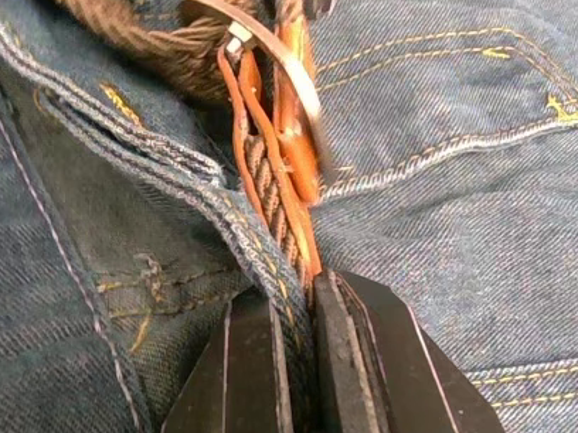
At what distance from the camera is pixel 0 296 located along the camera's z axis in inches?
3.82

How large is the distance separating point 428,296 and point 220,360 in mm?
85

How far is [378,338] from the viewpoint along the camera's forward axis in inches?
2.77

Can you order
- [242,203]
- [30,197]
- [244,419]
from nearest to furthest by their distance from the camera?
1. [244,419]
2. [242,203]
3. [30,197]

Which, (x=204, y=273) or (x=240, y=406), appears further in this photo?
(x=204, y=273)

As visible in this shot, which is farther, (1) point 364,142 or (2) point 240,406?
(1) point 364,142

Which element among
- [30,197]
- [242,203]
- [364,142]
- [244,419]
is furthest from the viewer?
[364,142]

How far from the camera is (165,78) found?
0.12 meters

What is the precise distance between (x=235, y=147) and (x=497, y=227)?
93mm

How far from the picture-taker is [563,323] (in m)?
0.15

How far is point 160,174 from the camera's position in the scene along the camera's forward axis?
0.304 ft

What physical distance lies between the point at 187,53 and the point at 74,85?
0.081 feet

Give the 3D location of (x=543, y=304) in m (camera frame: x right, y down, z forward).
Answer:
(0.069, 0.024, 0.153)

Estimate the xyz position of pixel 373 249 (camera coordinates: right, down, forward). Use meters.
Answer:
(0.021, 0.009, 0.142)

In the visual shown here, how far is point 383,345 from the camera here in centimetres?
6.9

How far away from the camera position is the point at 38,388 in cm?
8.8

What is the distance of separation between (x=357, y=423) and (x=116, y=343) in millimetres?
53

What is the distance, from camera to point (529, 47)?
0.20 m

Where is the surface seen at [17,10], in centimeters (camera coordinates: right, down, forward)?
(-5.4, -4.1, 11.2)

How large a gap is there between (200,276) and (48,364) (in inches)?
1.18

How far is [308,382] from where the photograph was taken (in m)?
0.08

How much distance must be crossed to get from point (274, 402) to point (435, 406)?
0.060 feet
